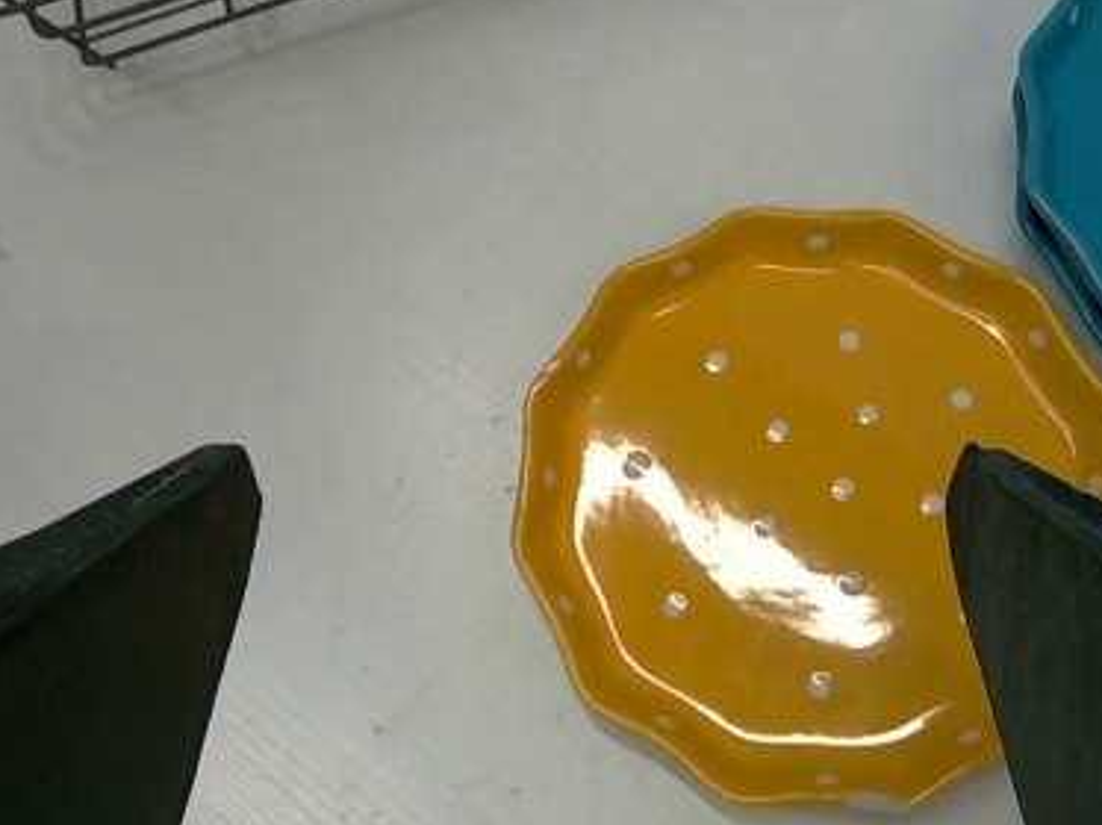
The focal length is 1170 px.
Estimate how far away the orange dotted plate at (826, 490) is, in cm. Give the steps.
Real size ≈ 18.9 cm
Edge pixels: (675, 758), (931, 234)
Apparent size = √((931 - 675)² + (758 - 234)²) = 583 px
Distance from the camera = focal length × real size / apparent size = 1170 × 18.9 / 583 = 37.9 cm
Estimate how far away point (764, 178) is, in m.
0.43
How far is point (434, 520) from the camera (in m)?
0.40
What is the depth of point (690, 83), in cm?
45.1
